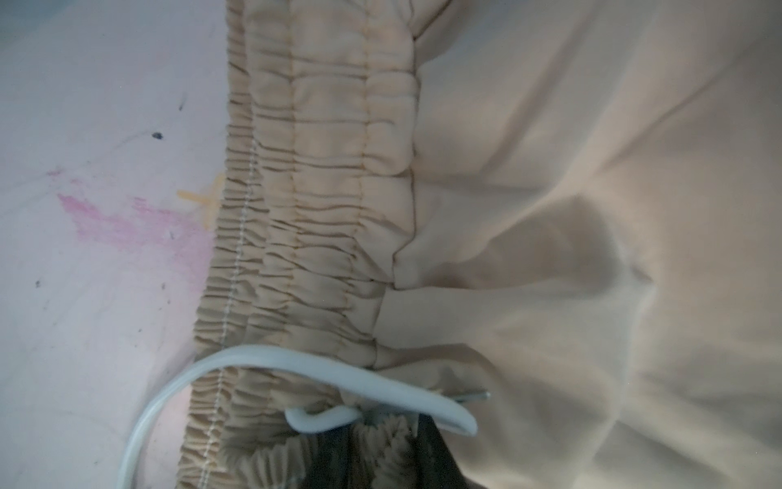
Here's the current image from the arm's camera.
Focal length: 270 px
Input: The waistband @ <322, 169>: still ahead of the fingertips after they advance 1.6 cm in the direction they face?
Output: yes
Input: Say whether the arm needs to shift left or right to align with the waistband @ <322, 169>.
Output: left
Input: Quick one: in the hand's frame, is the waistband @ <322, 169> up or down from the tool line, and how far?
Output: up 7.4 cm
